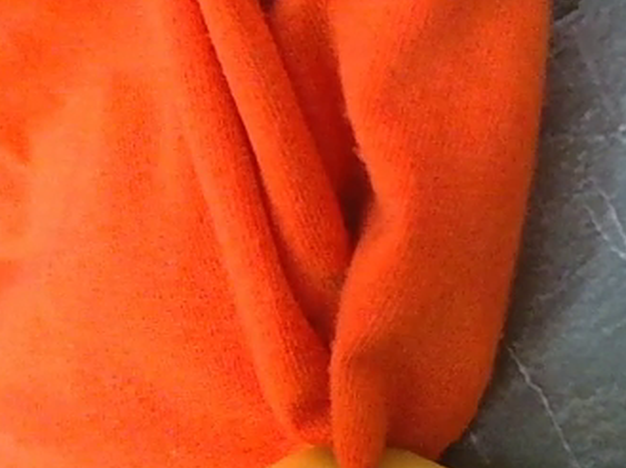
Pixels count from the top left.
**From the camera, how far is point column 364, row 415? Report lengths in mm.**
81 mm.

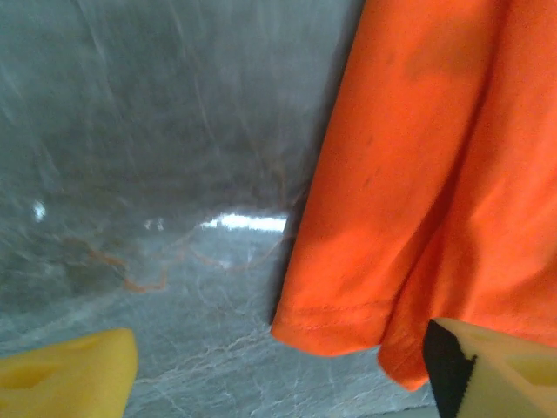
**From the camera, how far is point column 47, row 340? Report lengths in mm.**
112 mm.

